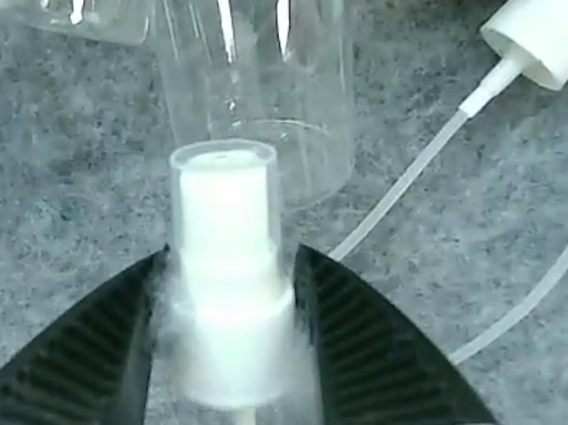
Check which of the point at (133, 300) and the point at (545, 177) is farther from the camera.
point at (545, 177)
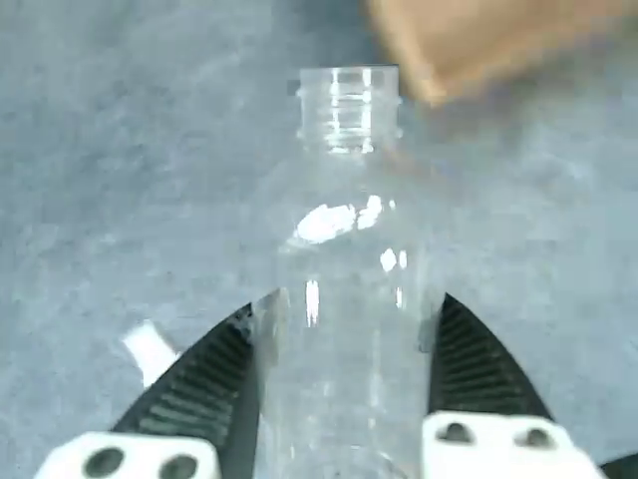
Check which of the point at (627, 162) and the point at (571, 386) is farther from the camera.
point at (571, 386)
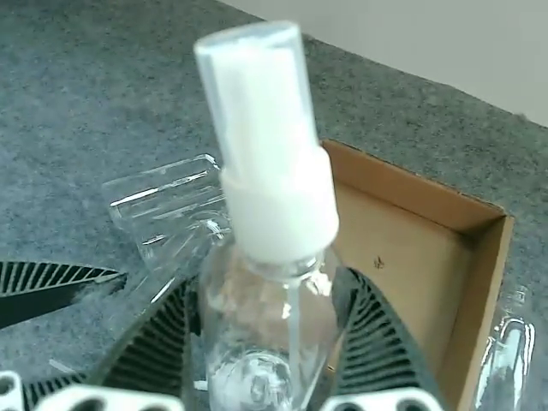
Check which of the point at (399, 275) and the point at (110, 89) is farther from the camera.
point at (110, 89)
